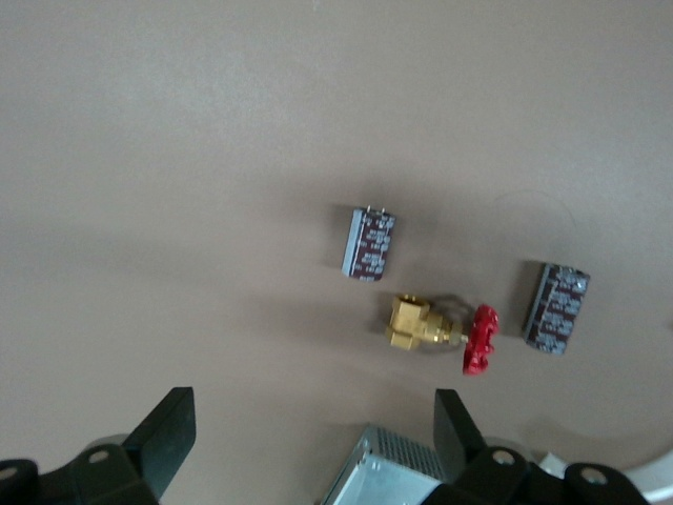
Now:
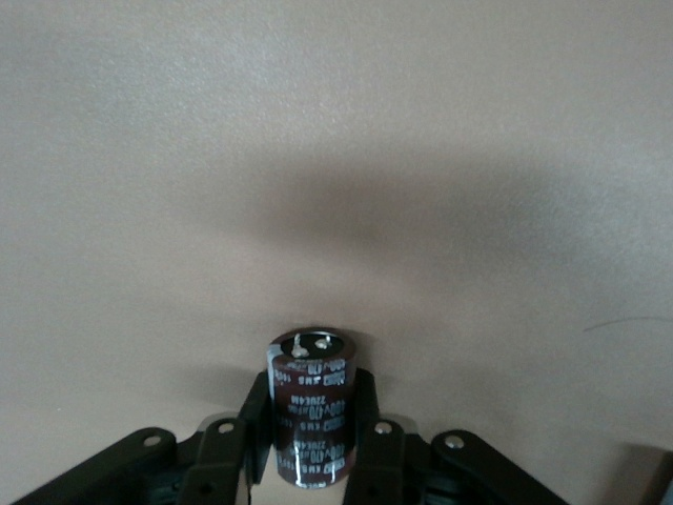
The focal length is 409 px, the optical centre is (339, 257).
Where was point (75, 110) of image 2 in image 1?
[234, 99]
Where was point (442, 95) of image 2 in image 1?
[416, 84]
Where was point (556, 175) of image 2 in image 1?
[473, 120]
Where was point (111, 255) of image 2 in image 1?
[251, 174]
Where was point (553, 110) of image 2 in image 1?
[469, 89]
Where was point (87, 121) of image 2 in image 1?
[241, 104]
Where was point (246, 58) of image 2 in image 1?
[322, 70]
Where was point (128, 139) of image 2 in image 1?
[262, 112]
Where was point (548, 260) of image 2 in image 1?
[473, 163]
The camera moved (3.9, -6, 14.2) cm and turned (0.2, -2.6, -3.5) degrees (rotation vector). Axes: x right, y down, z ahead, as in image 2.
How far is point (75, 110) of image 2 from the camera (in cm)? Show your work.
In image 1: (234, 99)
Lens distortion: small
With the camera's turn undone = (234, 99) rotated by (-0.2, 2.6, 3.5) degrees = (263, 97)
Disparity in x = 263 - 75 = 188 px
Pixels from centre = 263 - 339 = -76 px
Depth = (focal length * move right - pixels from centre * move ahead) / disparity = (409 * 3.9 - (-76) * 14.2) / 188 = (1595.1 - (-1079.2)) / 188 = 2674.3 / 188 = 14.2 cm
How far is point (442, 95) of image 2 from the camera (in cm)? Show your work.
In image 1: (416, 84)
Lens distortion: small
With the camera's turn undone = (416, 84) rotated by (-0.2, 2.6, 3.5) degrees = (446, 90)
Disparity in y = 90 - 95 = -5 px, too small to triangulate
Depth by eye ≈ 13.2 cm
